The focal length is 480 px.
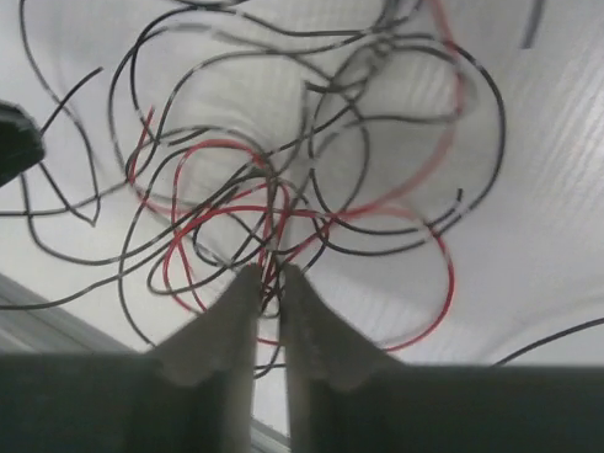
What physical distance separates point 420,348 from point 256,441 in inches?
3.77

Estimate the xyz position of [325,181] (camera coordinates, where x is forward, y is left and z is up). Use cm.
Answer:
(17.3, -0.9, 1.6)

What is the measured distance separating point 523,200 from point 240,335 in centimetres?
10.5

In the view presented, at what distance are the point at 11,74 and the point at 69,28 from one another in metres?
0.04

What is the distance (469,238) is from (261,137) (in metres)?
0.08

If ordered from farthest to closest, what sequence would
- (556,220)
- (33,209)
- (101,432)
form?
(33,209) > (556,220) > (101,432)

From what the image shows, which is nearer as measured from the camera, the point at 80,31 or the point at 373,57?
the point at 373,57

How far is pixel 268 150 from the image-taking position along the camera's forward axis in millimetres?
177

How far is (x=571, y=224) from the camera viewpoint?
5.87 inches

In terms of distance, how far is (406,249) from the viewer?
16.9 cm

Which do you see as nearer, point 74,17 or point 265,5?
point 265,5

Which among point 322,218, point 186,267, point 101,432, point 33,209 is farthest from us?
point 33,209

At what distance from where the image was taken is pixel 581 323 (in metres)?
0.16

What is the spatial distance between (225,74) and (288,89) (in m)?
0.03

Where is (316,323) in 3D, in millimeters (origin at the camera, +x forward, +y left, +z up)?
(97, -3, -19)

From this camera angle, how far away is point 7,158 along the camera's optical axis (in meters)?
0.12

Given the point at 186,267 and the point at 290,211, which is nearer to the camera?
the point at 290,211

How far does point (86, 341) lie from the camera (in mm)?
245

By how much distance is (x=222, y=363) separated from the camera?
0.07 metres

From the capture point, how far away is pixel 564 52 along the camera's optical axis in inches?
5.40

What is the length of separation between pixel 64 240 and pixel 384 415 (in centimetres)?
23.0

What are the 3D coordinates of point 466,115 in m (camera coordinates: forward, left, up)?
(0.150, -0.051, 0.034)

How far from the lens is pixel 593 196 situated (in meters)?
0.14
